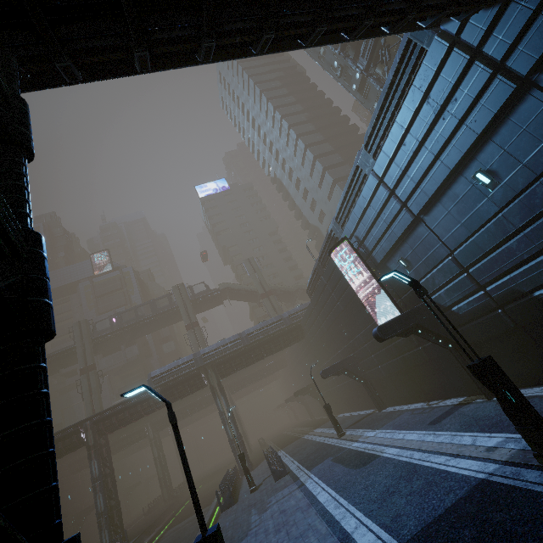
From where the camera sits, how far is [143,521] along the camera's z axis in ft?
119

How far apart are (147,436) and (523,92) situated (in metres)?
58.4

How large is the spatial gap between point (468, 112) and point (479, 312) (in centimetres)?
803

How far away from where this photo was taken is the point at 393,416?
744 inches

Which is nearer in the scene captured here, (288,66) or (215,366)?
(215,366)

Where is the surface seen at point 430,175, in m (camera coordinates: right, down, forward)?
(6.82, -4.13, 11.63)

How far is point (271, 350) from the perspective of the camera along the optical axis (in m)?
34.8

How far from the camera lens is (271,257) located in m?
71.2

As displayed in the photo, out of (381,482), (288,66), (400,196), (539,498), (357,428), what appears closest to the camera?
(539,498)

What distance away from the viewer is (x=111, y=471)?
29547 millimetres

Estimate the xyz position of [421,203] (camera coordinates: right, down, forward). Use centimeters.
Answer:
(692, -316, 1255)

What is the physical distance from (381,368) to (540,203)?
1610 cm

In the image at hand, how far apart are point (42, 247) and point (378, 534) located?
1000 cm

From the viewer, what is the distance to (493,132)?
9.22 meters

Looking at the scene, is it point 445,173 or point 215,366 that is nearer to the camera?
point 445,173

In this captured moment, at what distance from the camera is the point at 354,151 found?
45.9m

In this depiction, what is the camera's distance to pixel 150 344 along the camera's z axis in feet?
190

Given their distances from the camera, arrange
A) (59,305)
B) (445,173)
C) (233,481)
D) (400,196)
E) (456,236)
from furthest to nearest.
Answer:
(59,305), (233,481), (400,196), (456,236), (445,173)

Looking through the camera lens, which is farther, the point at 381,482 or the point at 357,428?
the point at 357,428

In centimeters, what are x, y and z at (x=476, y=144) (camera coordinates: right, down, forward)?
(738, -457, 977)

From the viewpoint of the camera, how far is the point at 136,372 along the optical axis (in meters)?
54.6

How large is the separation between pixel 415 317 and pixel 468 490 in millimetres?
7753

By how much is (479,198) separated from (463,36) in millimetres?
5401
